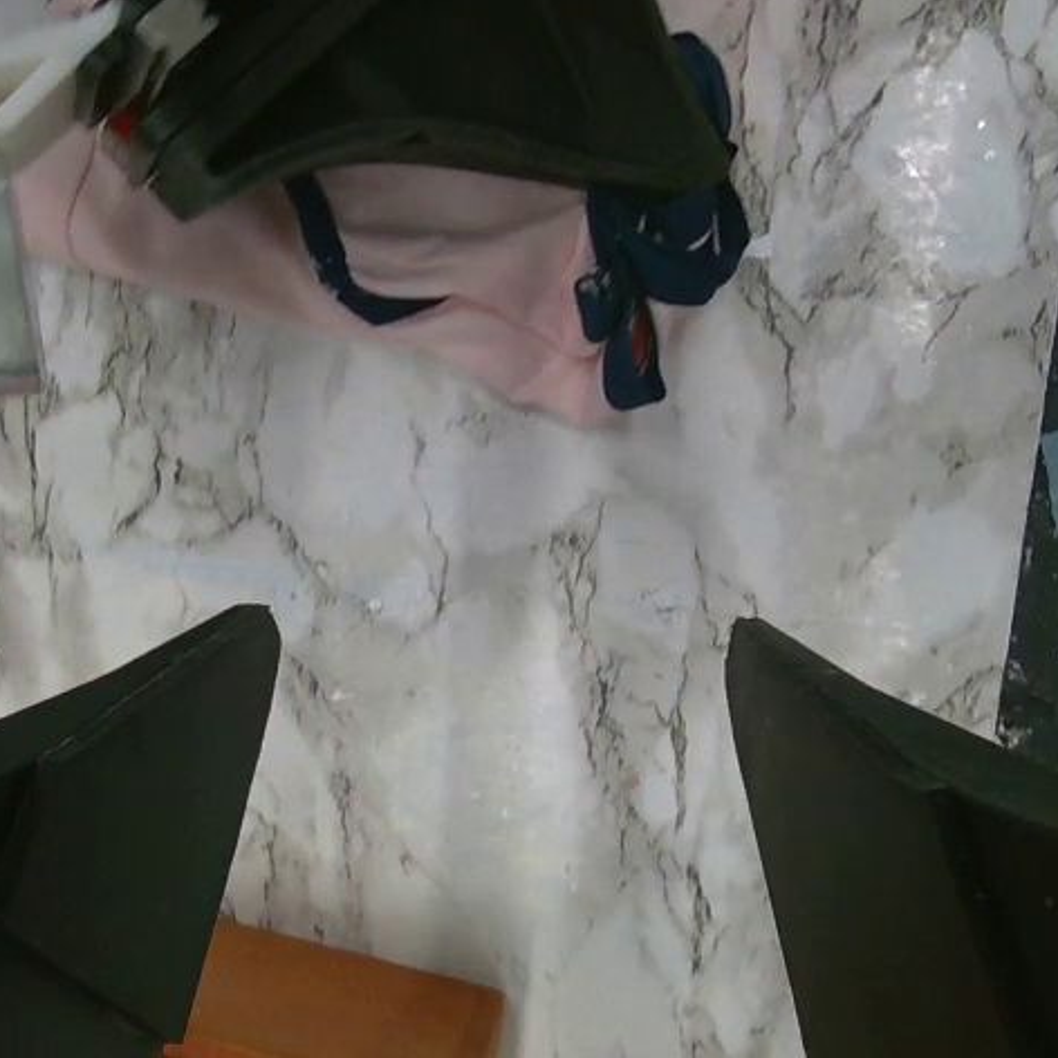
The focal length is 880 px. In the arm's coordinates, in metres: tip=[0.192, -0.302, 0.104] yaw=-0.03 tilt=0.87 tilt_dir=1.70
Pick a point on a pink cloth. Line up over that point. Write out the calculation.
Pink cloth: pixel (496, 245)
Going straight down, the gripper lands at: (566, 593)
Gap right in the picture ≈ -0.014 m
Gap up in the picture ≈ 0.086 m
Picture right, in the arm's axes = (cos(yaw), sin(yaw)) = (cos(-0.03), sin(-0.03)) = (1.000, -0.030)
Picture up, in the arm's axes = (-sin(yaw), cos(yaw)) = (0.030, 1.000)
Move = gap right × picture right + gap up × picture up = -0.014 × (1.000, -0.030) + 0.086 × (0.030, 1.000) = (-0.011, 0.086) m
New position = tip + move = (0.192, -0.302) + (-0.011, 0.086) = (0.181, -0.216) m
Distance to move = √((-0.011)² + 0.086²) = 0.087 m
Lined up before the move (within 0.02 m)? 0.087 ≥ 0.02, so no
